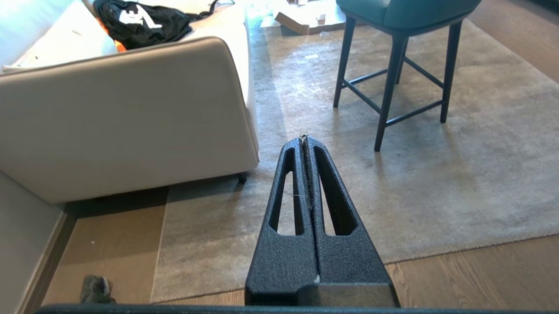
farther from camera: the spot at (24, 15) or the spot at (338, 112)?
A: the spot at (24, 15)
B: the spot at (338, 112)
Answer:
B
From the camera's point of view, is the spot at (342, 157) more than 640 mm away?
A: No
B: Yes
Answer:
B
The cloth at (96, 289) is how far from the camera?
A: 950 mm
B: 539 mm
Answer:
A
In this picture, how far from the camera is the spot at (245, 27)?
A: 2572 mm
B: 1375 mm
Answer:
B
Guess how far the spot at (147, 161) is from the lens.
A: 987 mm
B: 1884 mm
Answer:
A
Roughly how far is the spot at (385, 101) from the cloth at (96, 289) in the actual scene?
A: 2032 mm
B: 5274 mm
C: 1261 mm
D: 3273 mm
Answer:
C
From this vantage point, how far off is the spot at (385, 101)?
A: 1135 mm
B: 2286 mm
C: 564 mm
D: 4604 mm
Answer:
A
